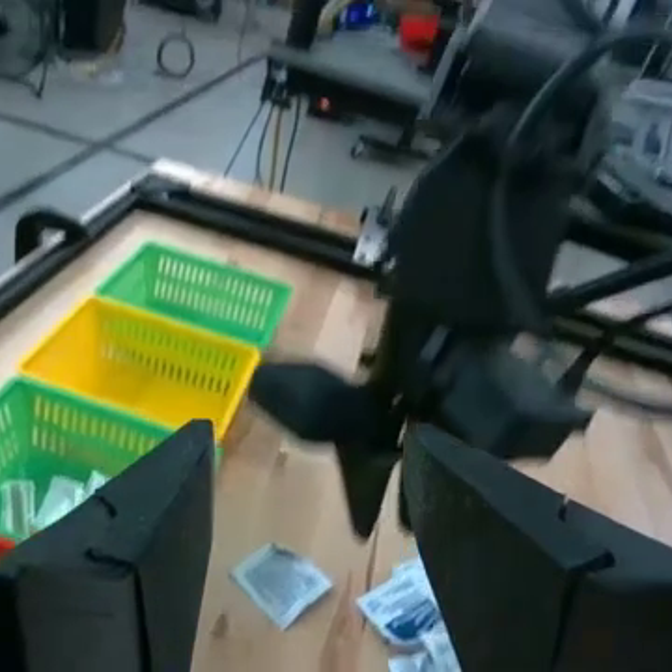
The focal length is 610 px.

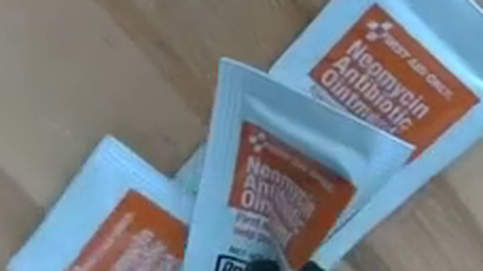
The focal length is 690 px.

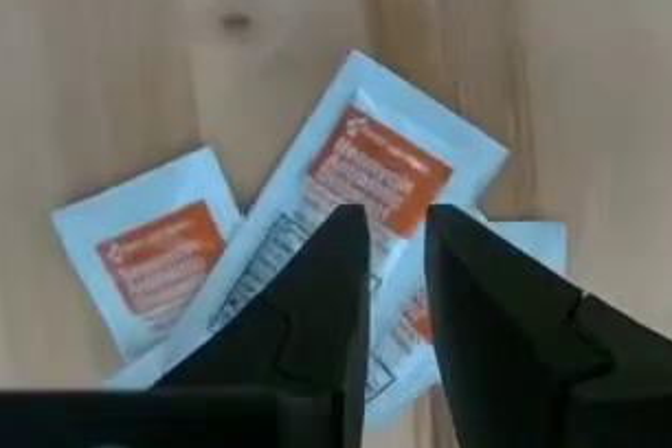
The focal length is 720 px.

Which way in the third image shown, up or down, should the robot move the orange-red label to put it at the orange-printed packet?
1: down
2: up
2

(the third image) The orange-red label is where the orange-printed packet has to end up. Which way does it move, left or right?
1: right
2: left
2

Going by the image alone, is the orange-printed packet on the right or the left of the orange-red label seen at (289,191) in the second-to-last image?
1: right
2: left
2

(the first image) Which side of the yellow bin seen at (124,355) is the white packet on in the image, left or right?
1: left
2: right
2

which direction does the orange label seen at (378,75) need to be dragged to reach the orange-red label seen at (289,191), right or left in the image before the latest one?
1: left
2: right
1

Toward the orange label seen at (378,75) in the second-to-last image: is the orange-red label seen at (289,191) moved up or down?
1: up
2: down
1

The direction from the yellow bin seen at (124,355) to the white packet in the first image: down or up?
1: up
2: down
2

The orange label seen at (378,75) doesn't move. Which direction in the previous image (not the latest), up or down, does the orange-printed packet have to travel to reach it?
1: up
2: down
1

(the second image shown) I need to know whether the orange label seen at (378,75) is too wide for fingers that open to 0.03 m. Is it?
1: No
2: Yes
1

